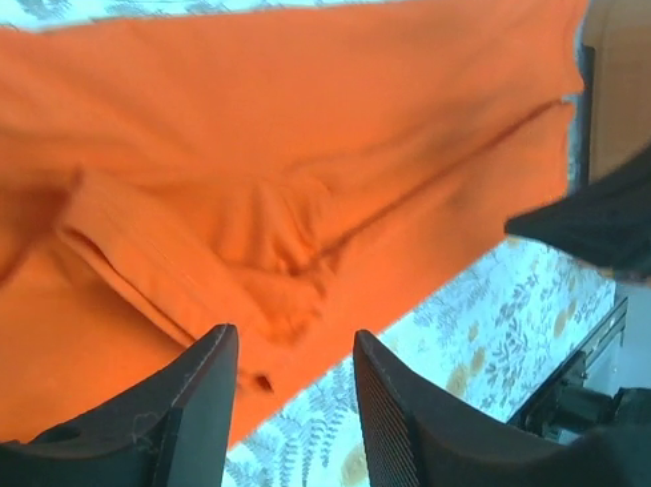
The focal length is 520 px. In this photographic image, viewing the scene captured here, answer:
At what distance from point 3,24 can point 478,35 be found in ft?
1.124

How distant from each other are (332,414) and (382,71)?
0.234 metres

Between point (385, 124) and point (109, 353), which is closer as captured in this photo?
point (109, 353)

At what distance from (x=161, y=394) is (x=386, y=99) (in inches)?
11.57

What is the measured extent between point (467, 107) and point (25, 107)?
1.079 ft

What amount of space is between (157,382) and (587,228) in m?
0.349

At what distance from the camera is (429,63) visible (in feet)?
1.248

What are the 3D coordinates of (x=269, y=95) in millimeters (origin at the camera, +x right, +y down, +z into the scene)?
(-30, -78, 279)

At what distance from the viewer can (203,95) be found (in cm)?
24.9

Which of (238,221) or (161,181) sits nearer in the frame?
(161,181)

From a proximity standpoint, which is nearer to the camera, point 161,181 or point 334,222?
point 161,181

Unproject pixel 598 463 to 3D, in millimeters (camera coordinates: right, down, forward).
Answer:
(18, 15, 35)

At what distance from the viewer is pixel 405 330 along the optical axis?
0.417 metres

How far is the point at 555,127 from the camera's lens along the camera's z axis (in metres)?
0.539

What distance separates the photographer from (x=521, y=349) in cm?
60.1

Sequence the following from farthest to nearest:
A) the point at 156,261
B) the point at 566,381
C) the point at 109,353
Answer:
1. the point at 566,381
2. the point at 109,353
3. the point at 156,261

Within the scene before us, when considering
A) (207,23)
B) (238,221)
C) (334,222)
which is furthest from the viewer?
(334,222)

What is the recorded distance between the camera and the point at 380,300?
0.374 metres

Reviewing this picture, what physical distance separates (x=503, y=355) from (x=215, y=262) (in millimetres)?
430

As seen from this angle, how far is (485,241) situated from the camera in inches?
19.02

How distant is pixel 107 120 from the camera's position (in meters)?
0.214

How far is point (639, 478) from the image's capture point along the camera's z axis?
0.032 metres

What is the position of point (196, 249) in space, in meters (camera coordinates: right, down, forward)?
(-0.055, 0.003, 0.221)
